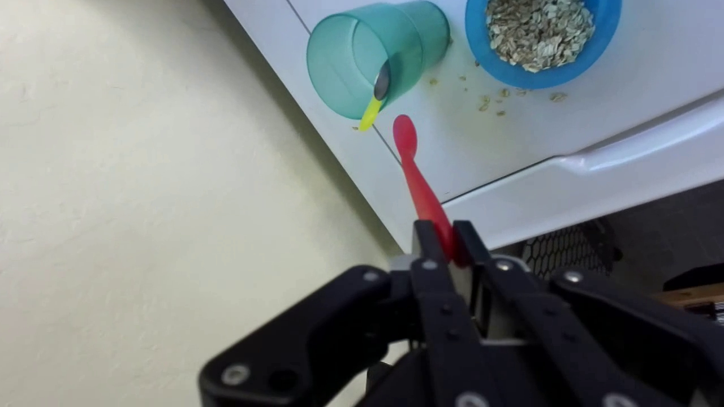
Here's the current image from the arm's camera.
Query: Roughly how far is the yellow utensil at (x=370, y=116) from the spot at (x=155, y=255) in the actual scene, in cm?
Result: approximately 29.4 centimeters
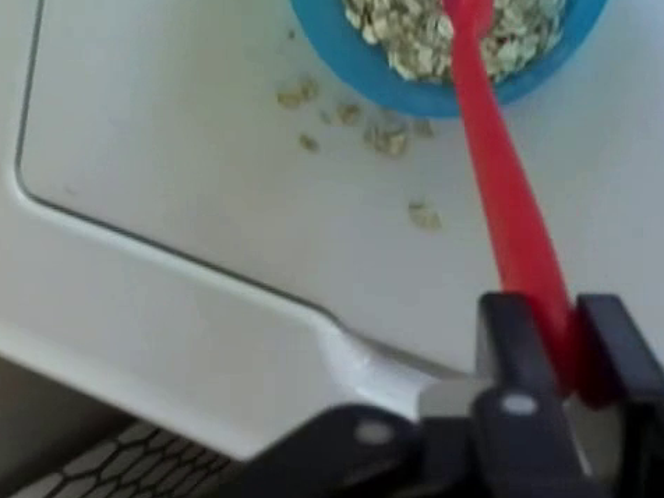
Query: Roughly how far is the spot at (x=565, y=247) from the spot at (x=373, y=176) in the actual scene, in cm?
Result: approximately 8.2 centimeters
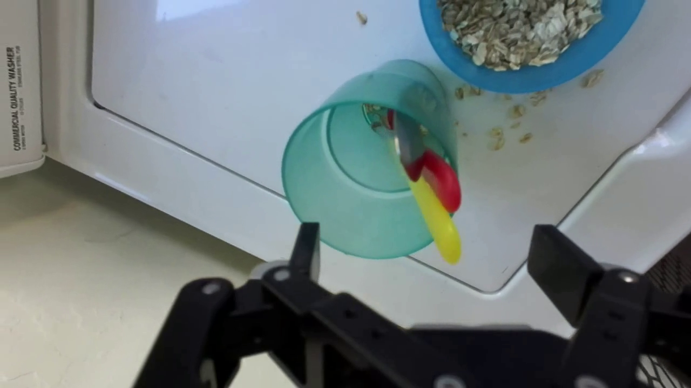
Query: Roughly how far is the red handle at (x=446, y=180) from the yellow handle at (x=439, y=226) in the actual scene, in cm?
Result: approximately 2.0 centimeters
